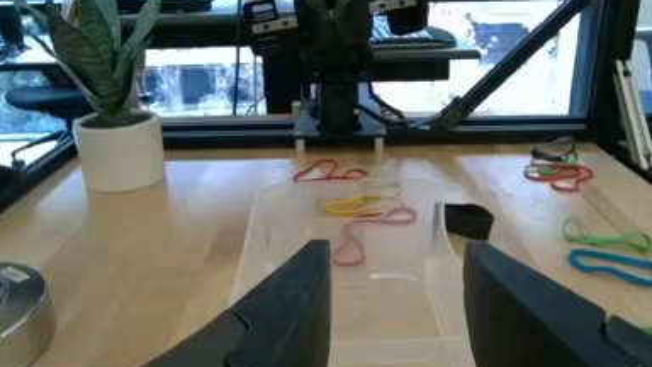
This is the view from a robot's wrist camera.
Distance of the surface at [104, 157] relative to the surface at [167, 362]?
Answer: Roughly 60.5 cm in a straight line.
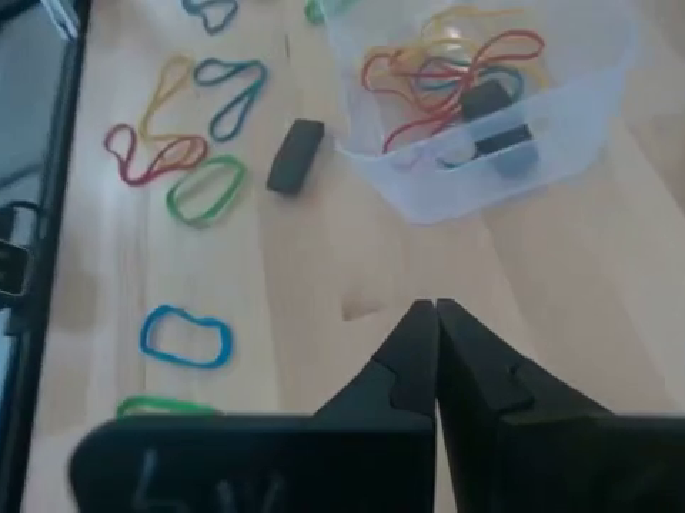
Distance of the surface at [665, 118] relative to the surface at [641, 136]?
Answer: Roughly 1.6 cm in a straight line.
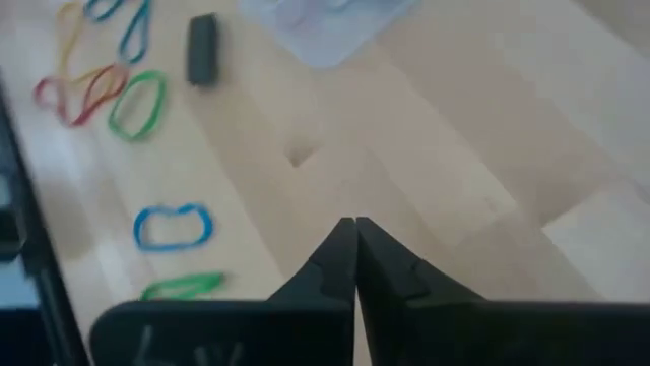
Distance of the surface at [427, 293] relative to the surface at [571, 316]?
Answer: Roughly 2.8 cm in a straight line.
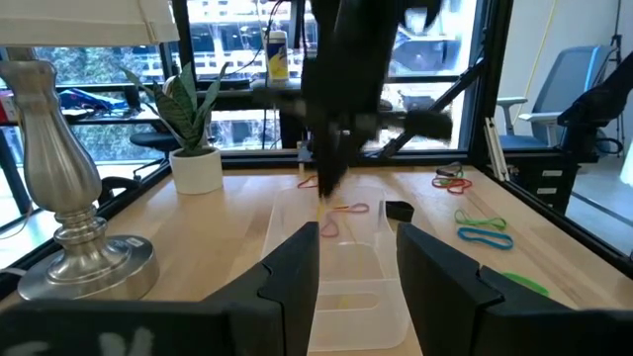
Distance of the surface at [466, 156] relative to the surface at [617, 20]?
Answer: Roughly 269.0 cm in a straight line.
